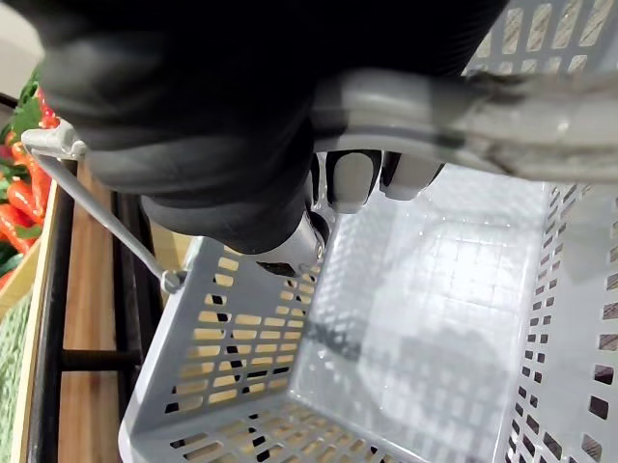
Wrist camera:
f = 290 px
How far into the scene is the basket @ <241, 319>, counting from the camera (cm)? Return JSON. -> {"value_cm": 28.3}
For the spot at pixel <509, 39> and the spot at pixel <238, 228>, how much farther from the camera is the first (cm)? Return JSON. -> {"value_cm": 12.0}
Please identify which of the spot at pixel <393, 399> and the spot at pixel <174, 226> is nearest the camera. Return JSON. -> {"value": "spot at pixel <174, 226>"}
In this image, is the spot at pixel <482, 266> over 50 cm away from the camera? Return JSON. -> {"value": false}
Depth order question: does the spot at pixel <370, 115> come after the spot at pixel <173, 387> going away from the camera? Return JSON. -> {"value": false}
